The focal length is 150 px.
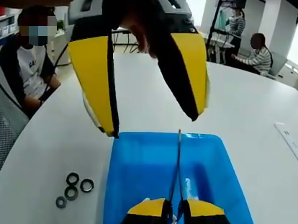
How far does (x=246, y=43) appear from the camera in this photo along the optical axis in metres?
3.234

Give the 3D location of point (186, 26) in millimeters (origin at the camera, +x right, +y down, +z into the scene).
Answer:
(20, -53, 81)

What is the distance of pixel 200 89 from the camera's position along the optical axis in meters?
0.072

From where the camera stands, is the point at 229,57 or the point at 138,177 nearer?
the point at 138,177

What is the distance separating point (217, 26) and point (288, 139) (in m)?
1.691

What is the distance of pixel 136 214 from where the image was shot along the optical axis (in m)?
0.074

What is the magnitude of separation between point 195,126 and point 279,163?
17.7 centimetres

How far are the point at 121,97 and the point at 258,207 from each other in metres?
0.325

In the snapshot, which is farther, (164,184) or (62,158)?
(62,158)

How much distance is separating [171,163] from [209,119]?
0.141 metres

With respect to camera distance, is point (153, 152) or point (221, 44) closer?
point (153, 152)

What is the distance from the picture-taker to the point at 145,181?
0.169 m

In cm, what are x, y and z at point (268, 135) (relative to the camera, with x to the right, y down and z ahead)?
(25.2, 4.4, 25.0)

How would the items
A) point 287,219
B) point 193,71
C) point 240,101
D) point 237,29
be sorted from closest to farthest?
point 193,71, point 287,219, point 240,101, point 237,29

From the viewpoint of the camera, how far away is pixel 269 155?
0.666 ft

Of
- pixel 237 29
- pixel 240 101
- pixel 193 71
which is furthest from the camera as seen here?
pixel 237 29

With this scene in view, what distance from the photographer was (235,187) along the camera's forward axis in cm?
11.3

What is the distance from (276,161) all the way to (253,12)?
466.0 cm

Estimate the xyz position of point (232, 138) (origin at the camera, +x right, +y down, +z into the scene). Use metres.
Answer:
(0.147, 0.045, 0.240)

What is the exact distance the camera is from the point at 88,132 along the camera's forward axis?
0.239 metres

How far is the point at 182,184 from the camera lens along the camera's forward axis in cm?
16.5

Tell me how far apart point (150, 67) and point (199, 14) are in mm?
3997

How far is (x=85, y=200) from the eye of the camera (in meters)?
0.145
